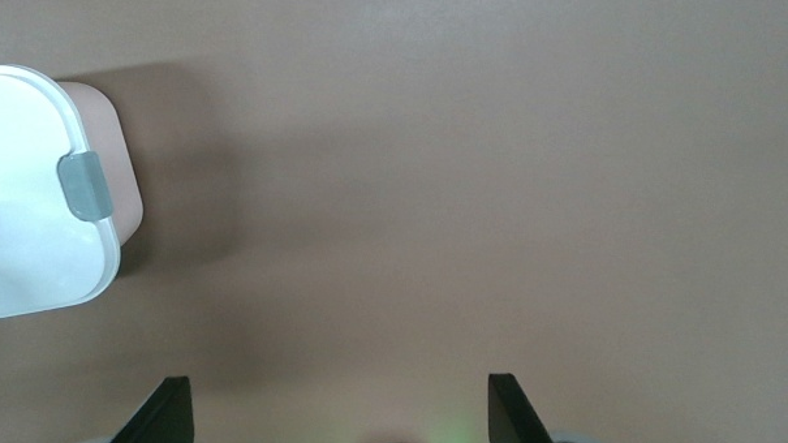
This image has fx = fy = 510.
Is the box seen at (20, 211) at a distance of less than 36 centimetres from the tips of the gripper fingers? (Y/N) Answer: N
